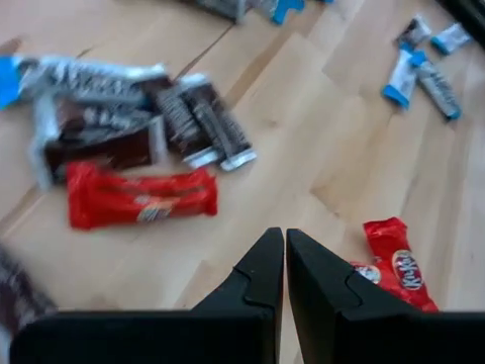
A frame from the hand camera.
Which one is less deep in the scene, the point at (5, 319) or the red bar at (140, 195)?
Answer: The point at (5, 319)
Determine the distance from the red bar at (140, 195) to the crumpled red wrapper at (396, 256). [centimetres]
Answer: Approx. 19.4 centimetres
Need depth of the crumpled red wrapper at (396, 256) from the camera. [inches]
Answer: Approx. 9.8 inches
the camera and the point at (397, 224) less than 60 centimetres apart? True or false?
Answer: True
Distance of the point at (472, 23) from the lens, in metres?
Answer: Approx. 0.476 metres
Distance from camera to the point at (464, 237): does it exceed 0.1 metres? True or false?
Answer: True
